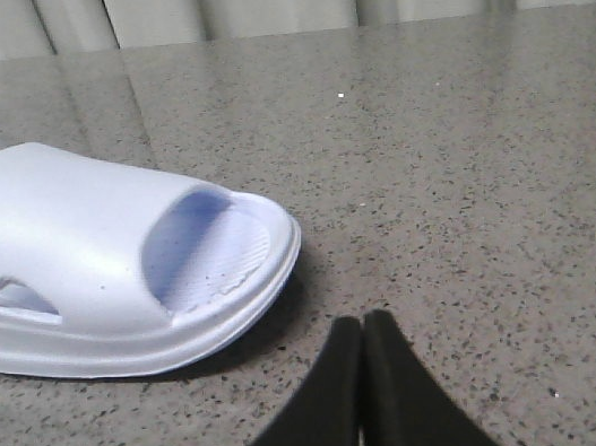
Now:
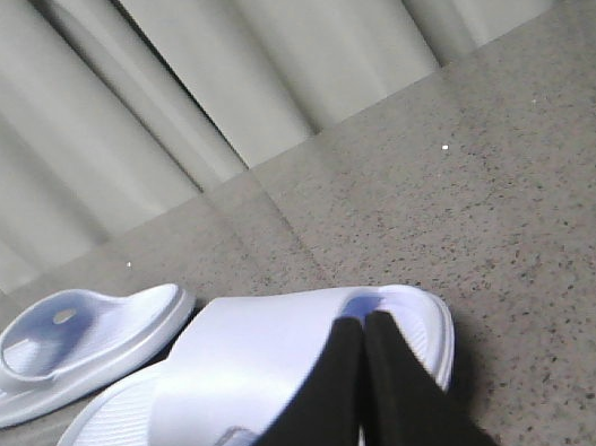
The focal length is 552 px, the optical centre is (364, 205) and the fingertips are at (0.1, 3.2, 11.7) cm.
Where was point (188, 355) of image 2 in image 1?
out of view
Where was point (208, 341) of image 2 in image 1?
[5, 181]
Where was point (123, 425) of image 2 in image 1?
out of view
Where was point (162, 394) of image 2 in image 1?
out of view
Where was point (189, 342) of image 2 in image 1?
out of view
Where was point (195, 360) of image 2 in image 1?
out of view
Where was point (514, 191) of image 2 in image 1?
[394, 153]
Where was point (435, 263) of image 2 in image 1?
[297, 193]
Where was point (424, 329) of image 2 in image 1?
[269, 241]
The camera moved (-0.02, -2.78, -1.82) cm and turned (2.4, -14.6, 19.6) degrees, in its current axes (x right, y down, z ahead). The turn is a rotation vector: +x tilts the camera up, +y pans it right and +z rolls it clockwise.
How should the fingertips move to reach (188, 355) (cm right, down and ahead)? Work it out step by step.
Same point in image 1: out of view, so can't triangulate
Depth by eye ≈ 24.8 cm
Right of the camera = (x − centre x) × depth / focal length = (188 − 364) × 24.8 / 552 = -7.9 cm
Down from the camera = (y − centre y) × depth / focal length = (355 − 205) × 24.8 / 552 = 6.7 cm
From the fingertips = (right, down, depth) − fingertips = (-7.9, 6.7, 24.8) − (0.1, 3.2, 11.7) = (-8.0, 3.5, 13.1) cm
Between the fingers? no
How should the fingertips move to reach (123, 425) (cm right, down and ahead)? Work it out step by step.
Same point in image 1: out of view, so can't triangulate
Depth by eye ≈ 27.8 cm
Right of the camera ≈ -12.0 cm
Down from the camera ≈ 11.0 cm
From the fingertips = (right, down, depth) − fingertips = (-12.0, 11.0, 27.8) − (0.1, 3.2, 11.7) = (-12.1, 7.8, 16.1) cm
Between the fingers? no
